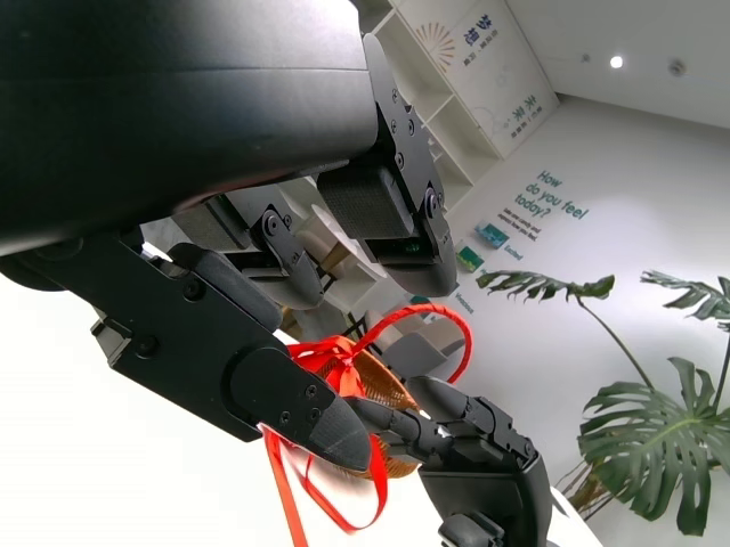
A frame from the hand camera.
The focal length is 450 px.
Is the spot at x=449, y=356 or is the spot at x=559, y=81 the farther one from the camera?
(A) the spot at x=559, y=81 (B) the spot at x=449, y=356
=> A
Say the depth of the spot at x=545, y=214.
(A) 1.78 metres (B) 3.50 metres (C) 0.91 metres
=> B
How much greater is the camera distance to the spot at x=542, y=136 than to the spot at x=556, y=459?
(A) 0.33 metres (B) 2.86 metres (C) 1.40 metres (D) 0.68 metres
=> C
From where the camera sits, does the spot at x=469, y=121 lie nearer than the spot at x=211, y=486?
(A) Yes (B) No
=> B
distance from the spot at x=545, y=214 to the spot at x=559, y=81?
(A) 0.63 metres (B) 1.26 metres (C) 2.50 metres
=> B
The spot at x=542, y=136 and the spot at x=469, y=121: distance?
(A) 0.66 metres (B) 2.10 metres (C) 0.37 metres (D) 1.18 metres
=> A
